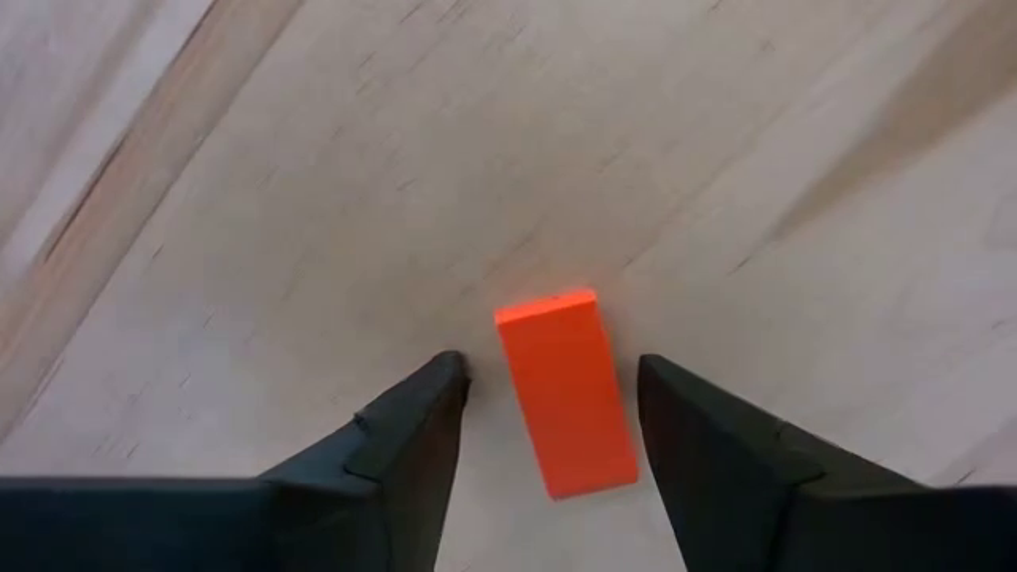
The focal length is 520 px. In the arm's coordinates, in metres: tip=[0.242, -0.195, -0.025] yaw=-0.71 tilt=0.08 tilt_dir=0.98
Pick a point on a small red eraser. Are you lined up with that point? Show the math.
Small red eraser: pixel (568, 390)
Going straight down, the gripper lands at: (559, 380)
Gap right in the image: about 0.001 m
Gap up in the image: about 0.003 m
Image right, in the arm's axes = (cos(yaw), sin(yaw)) = (cos(-0.71), sin(-0.71)) = (0.758, -0.652)
Image up, in the arm's axes = (-sin(yaw), cos(yaw)) = (0.652, 0.758)
Move = gap right * image right + gap up * image up = 0.001 * (0.758, -0.652) + 0.003 * (0.652, 0.758) = (0.003, 0.002) m
Target = tip + move = (0.242, -0.195) + (0.003, 0.002) = (0.245, -0.193) m
Length of the move = sqrt(0.003^2 + 0.002^2) = 0.004 m
Lined up (within 0.02 m)? 0.004 < 0.02, so yes
